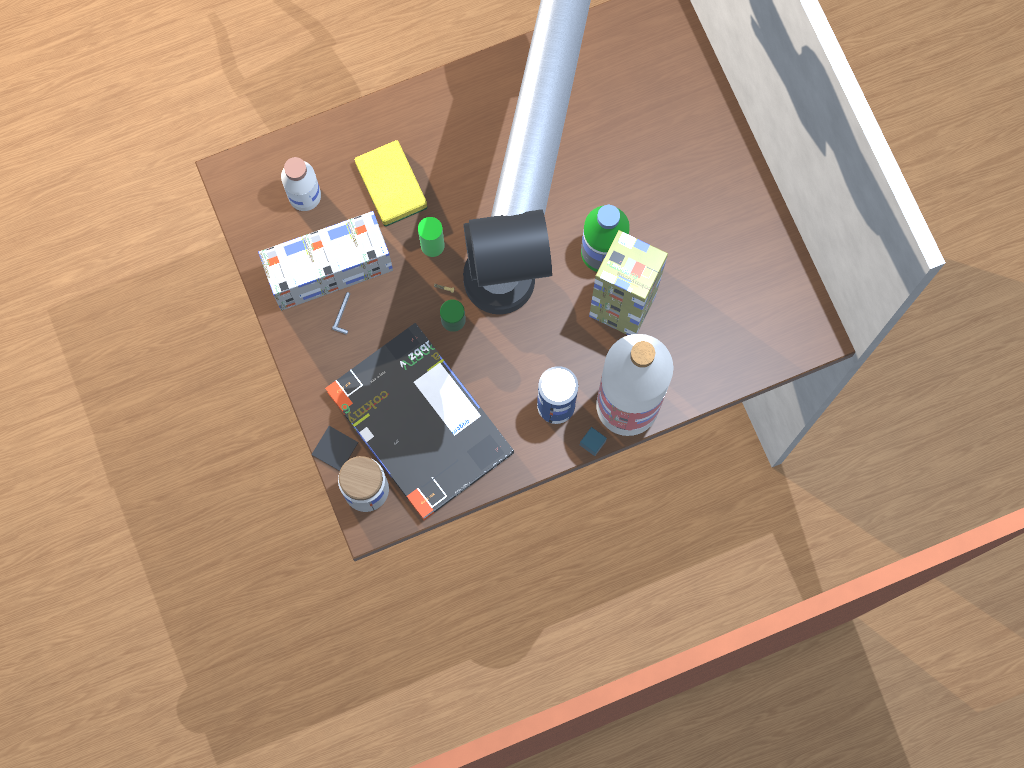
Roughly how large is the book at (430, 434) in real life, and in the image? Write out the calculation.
Actual size ≈ 23.0 cm
Edge pixels: (370, 355), (469, 486)
Size in pixels = √((469 − 370)² + (486 − 355)²) = 164 px
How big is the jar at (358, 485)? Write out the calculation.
Actual size ≈ 6.0 cm
Edge pixels: (342, 492), (384, 475)
Size in pixels = √((384 − 342)² + (492 − 475)²) = 45 px
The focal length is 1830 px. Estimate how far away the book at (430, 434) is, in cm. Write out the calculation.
Depth = focal length × actual size ÷ size in pixels = 1830 × 23.0 ÷ 164 = 256.6 cm
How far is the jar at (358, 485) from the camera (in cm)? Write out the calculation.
Depth = focal length × actual size ÷ size in pixels = 1830 × 6.0 ÷ 45 = 244.0 cm
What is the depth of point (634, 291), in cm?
237.2
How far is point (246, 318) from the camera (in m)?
3.497
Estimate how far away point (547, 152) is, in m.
2.097
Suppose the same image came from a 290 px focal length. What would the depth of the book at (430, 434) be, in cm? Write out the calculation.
Depth = focal length × actual size ÷ size in pixels = 290 × 23.0 ÷ 164 = 40.7 cm
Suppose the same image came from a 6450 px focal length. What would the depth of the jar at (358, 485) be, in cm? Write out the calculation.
Depth = focal length × actual size ÷ size in pixels = 6450 × 6.0 ÷ 45 = 860.0 cm
